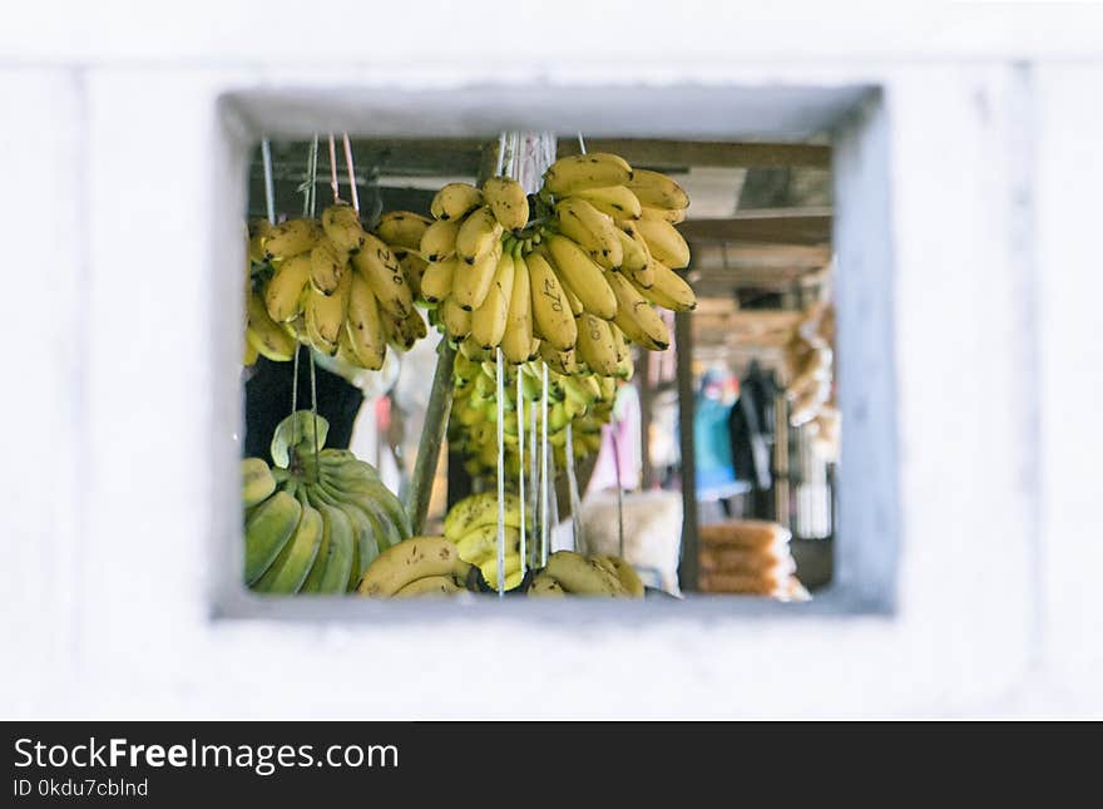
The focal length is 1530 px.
The estimated depth of the bunch of green banana at (x=313, y=514) from the camera is 6ft.
